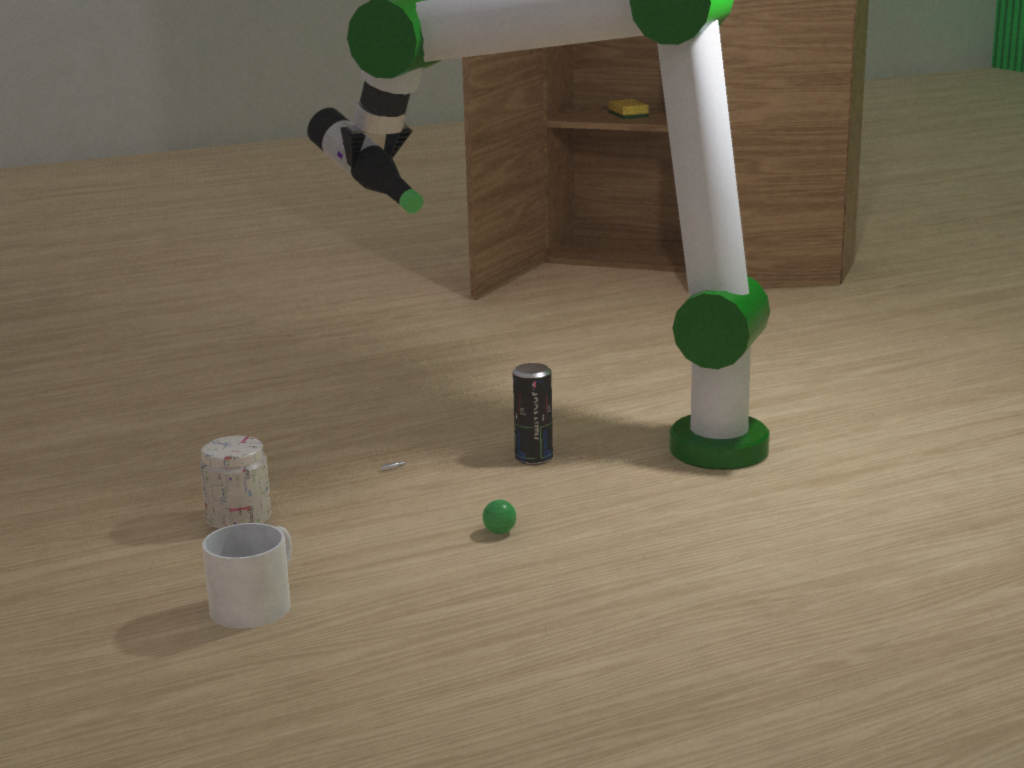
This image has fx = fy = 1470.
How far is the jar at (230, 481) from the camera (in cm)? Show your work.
Real size ≈ 8.0 cm
Edge pixels: (202, 485), (267, 478)
Apparent size = √((267 - 202)² + (485 - 478)²) = 65 px
Distance from the camera = focal length · real size / apparent size = 1470 · 8.0 / 65 = 180.9 cm
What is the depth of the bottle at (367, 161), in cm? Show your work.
Real size ≈ 5.7 cm
Edge pixels: (353, 177), (380, 147)
Apparent size = √((380 - 353)² + (177 - 147)²) = 40 px
Distance from the camera = focal length · real size / apparent size = 1470 · 5.7 / 40 = 209.5 cm
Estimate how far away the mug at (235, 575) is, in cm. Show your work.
Real size ≈ 8.8 cm
Edge pixels: (206, 575), (287, 575)
Apparent size = 287 - 206 = 81 px
Distance from the camera = focal length · real size / apparent size = 1470 · 8.8 / 81 = 159.7 cm
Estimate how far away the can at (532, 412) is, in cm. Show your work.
Real size ≈ 14.0 cm
Edge pixels: (532, 363), (533, 464)
Apparent size = √((533 - 532)² + (464 - 363)²) = 101 px
Distance from the camera = focal length · real size / apparent size = 1470 · 14.0 / 101 = 203.8 cm
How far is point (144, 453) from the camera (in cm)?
210.2
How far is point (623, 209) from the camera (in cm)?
311.1
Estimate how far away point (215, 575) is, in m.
1.602
